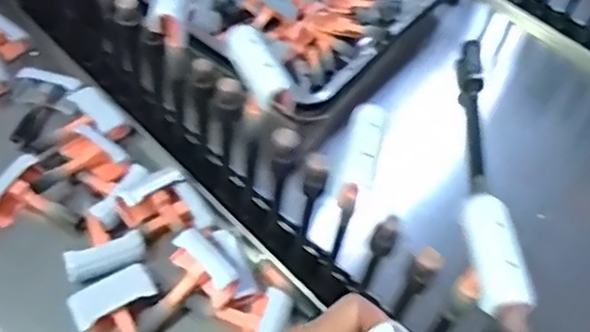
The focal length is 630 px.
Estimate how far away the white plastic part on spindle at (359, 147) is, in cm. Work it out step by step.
Edge pixels: (378, 105), (358, 191)
Physical size ≈ 6.7 cm
Size in pixels = √((378 - 358)² + (191 - 105)²) = 88 px
Depth = focal length × physical size / size in pixels = 630 × 6.7 / 88 = 48.0 cm
